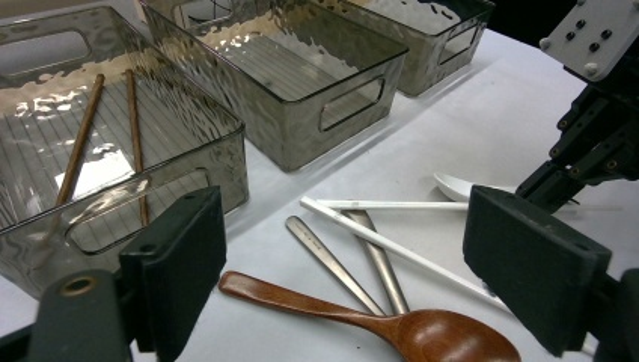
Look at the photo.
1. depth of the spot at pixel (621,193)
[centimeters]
31 cm
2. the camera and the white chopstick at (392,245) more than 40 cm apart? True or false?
false
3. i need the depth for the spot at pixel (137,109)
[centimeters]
34 cm
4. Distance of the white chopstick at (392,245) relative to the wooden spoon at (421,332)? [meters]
0.07 m
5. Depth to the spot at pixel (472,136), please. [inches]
14 in
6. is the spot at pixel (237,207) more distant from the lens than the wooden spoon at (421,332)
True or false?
true
